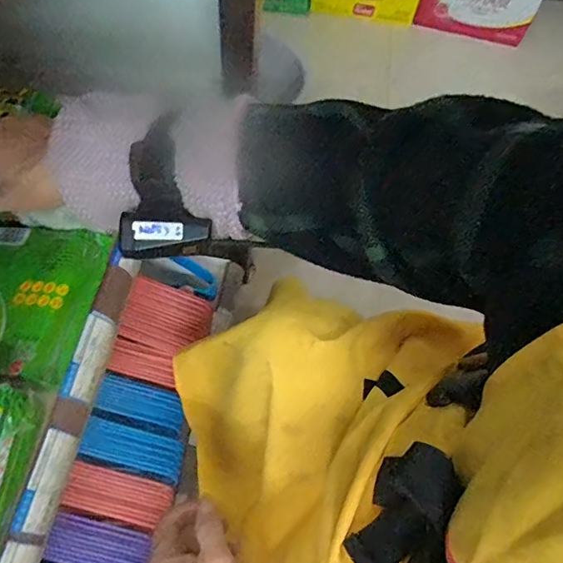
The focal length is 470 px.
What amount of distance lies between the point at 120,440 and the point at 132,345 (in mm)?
130

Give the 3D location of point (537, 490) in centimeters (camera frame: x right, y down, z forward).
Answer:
(9.6, 7.8, 17.7)

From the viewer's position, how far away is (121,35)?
63.7cm

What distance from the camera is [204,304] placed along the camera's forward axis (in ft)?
2.394

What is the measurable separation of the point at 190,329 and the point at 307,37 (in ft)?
4.515

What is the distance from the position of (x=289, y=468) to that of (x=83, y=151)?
33.9cm

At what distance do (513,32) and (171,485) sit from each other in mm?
1588

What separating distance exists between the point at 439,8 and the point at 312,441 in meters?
1.580

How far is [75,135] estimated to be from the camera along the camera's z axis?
1.162 ft

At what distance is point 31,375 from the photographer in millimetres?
355

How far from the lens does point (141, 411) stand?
0.617 m

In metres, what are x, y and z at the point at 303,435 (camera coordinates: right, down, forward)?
(0.021, 0.150, 0.450)

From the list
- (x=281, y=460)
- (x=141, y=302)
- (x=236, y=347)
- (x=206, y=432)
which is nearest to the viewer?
(x=281, y=460)

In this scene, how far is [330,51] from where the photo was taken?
1743 millimetres

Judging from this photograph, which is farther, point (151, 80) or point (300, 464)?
point (151, 80)

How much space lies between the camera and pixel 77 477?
55.5 cm

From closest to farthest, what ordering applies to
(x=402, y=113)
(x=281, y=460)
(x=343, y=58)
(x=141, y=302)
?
(x=402, y=113)
(x=281, y=460)
(x=141, y=302)
(x=343, y=58)

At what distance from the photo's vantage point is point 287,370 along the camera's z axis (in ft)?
1.495

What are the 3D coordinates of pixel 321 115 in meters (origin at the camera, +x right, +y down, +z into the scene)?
(0.025, -0.109, 0.317)

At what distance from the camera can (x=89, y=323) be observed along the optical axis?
430mm

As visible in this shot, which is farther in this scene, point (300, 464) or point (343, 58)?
point (343, 58)

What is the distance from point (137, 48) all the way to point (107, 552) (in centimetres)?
65.0

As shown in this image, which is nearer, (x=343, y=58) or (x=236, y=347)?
(x=236, y=347)
